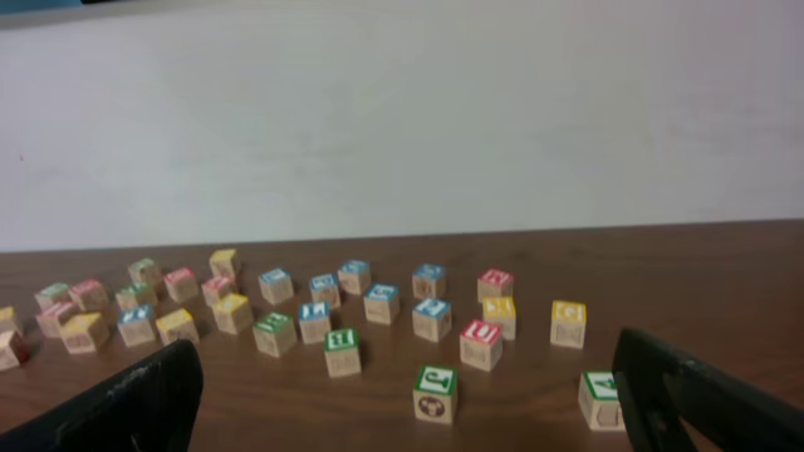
In a left-to-right mirrored copy of this picture, which half holds the cube at (568, 327): left or right?
Left.
If the aim is to nudge the block at (436, 382) so it ends up nearer the cube at (568, 327), should the gripper contact the block at (436, 382) on its left or right side from the camera's perspective?
Left.
